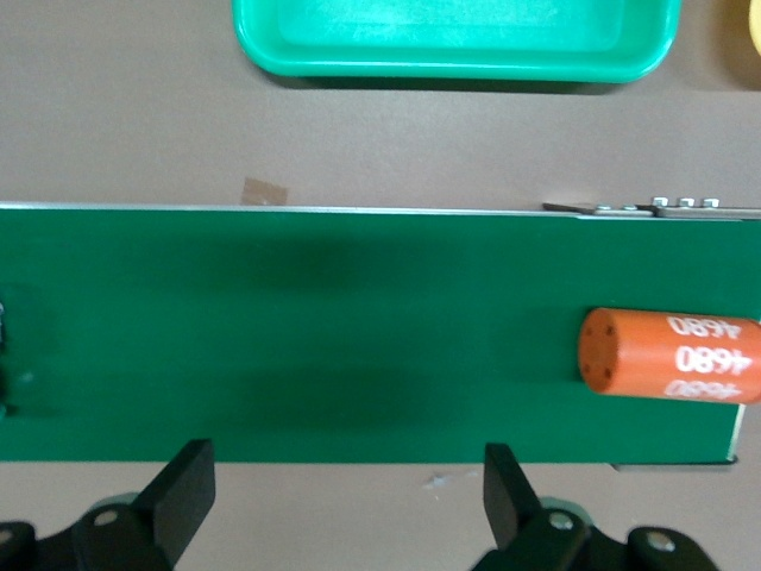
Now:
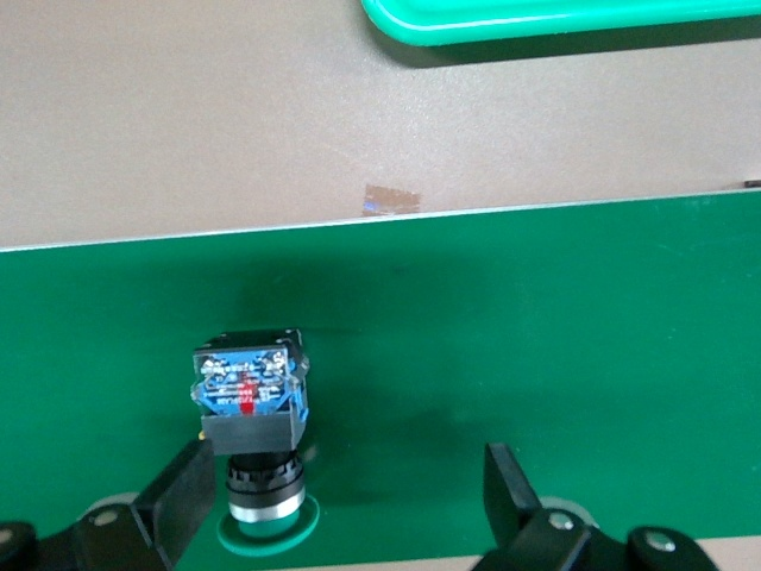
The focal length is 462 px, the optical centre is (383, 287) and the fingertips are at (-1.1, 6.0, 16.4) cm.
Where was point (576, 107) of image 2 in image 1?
[414, 132]
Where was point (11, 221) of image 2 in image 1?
out of view
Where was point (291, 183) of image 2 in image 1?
[185, 170]
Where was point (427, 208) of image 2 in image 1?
[293, 201]
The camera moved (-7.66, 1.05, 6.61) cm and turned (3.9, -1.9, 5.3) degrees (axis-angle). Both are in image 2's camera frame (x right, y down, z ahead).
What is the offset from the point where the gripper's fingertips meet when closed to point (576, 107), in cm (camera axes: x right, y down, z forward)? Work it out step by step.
In image 1: (414, 132)
Lens distortion: small
Without the rotation = (414, 132) rotated by (-3.9, 1.9, -5.3) degrees = (416, 163)
Parallax in x = 416 - 576 = -160 px
Pixels from centre = 416 - 383 = 33 px
Depth = (focal length · move right - pixels from centre · move ahead) / parallax = (462 · (-7.66) - 33 · 6.61) / (-160) = (-3538.92 - 218.13) / (-160) = -3757.05 / (-160) = 23.5 cm
Right of the camera ≈ 9.9 cm
Down from the camera ≈ -9.3 cm
Offset = (right, down, depth) - fingertips = (9.9, -9.3, 23.5) - (-1.1, 6.0, 16.4) = (11.0, -15.3, 7.1) cm
If I closed now, would that point be between the fingertips? no
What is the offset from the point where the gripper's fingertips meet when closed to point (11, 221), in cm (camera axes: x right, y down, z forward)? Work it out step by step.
In image 1: out of view, so can't triangulate
Estimated depth ≈ 24.3 cm
Right of the camera ≈ -19.9 cm
Down from the camera ≈ -3.5 cm
Offset = (right, down, depth) - fingertips = (-19.9, -3.5, 24.3) - (-1.1, 6.0, 16.4) = (-18.8, -9.5, 7.9) cm
If I closed now, would that point be between the fingertips? no
